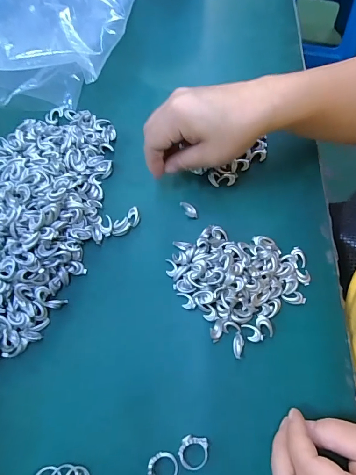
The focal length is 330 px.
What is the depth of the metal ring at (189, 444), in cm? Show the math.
Endpoints: (190, 434), (190, 471)
True span ≈ 2.8 cm
Span in the image = 471 - 434 = 37 px
Depth = focal length · true span / span in the image = 330 · 2.8 / 37 = 25.0 cm
